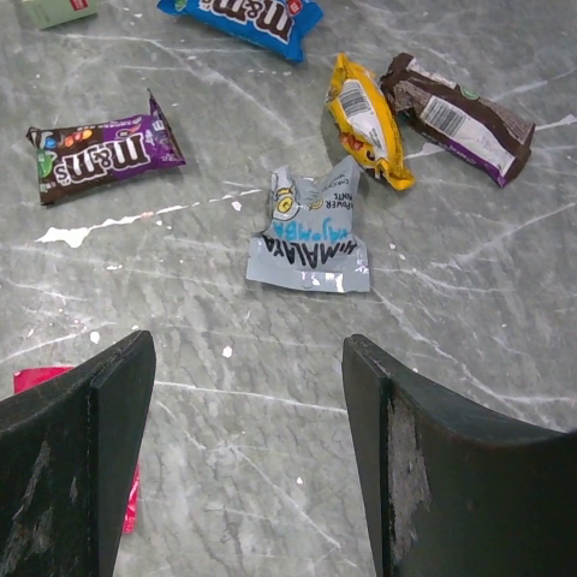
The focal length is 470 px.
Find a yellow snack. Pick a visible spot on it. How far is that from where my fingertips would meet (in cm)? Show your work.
Where the fingertips would meet: at (256, 338), depth: about 14.9 cm
Yellow snack: at (370, 137), depth: about 33.8 cm
Ahead = object depth - fingertip depth = 33.8 - 14.9 = 18.9 cm
Right of the fingertips: about 7.8 cm
Down from the fingertips: about -12.2 cm
Straight-line distance = sqrt(ahead^2 + right^2 + down^2) = sqrt(18.9^2 + 7.8^2 + (-12.2)^2) = 23.8 cm
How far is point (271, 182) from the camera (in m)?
0.369
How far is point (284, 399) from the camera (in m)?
0.323
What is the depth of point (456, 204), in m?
0.365
